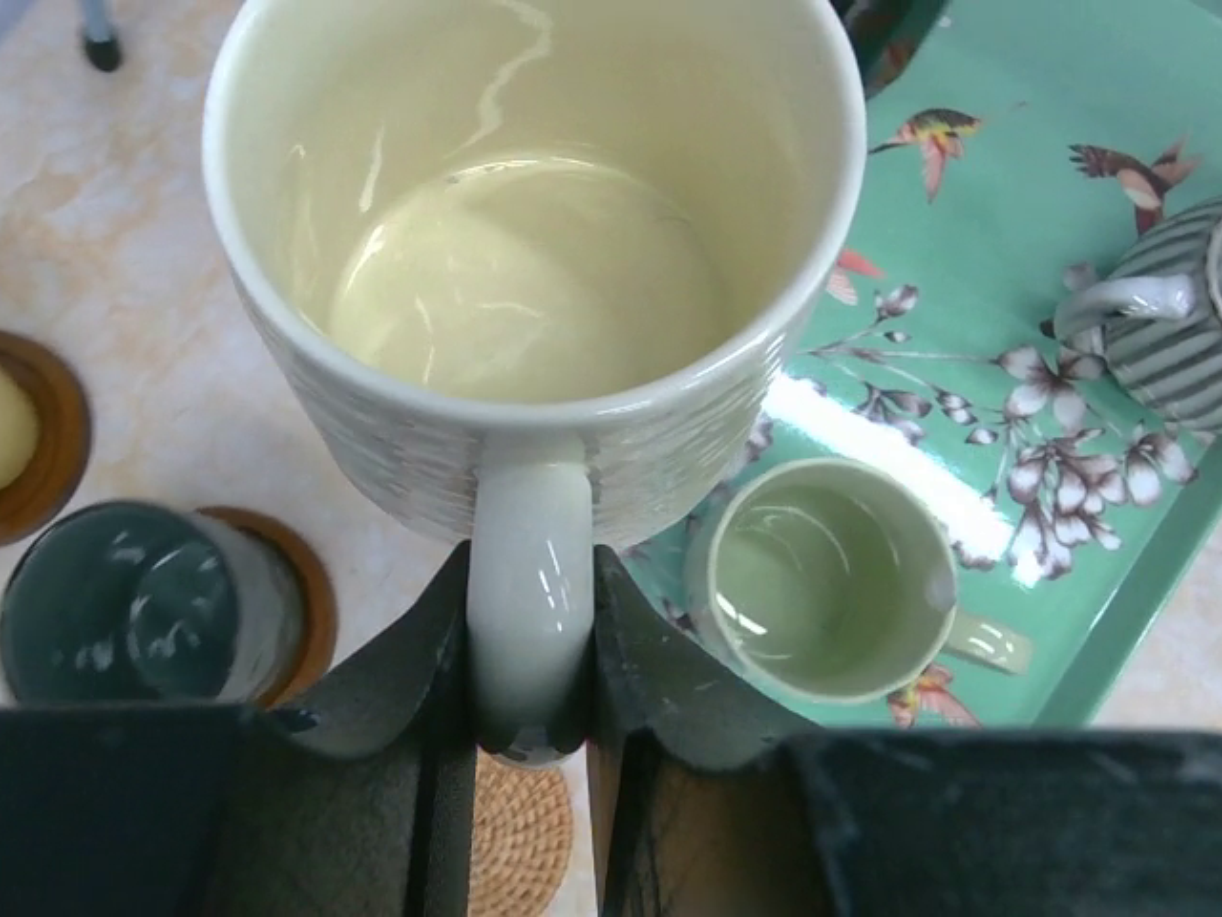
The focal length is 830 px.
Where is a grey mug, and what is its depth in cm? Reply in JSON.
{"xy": [1203, 323], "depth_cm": 31.8}
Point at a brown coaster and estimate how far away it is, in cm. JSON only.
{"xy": [18, 511], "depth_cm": 39.4}
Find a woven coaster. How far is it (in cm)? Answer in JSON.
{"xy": [524, 801], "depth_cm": 36.3}
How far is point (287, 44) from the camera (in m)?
0.125
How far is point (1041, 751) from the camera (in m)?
0.033
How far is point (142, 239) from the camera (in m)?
0.423
